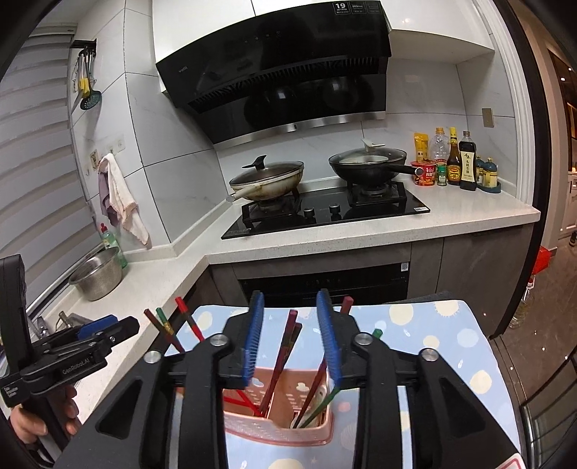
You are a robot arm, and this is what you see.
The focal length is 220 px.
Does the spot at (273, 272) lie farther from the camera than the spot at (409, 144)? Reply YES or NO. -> NO
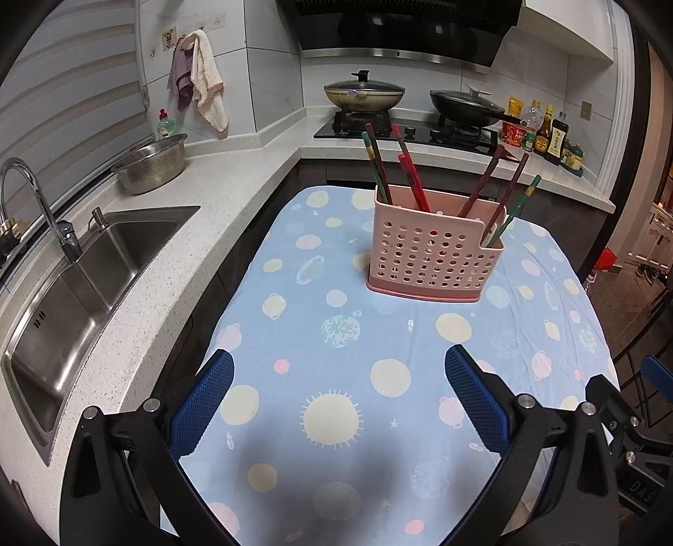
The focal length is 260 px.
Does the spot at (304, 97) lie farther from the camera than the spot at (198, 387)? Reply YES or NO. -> YES
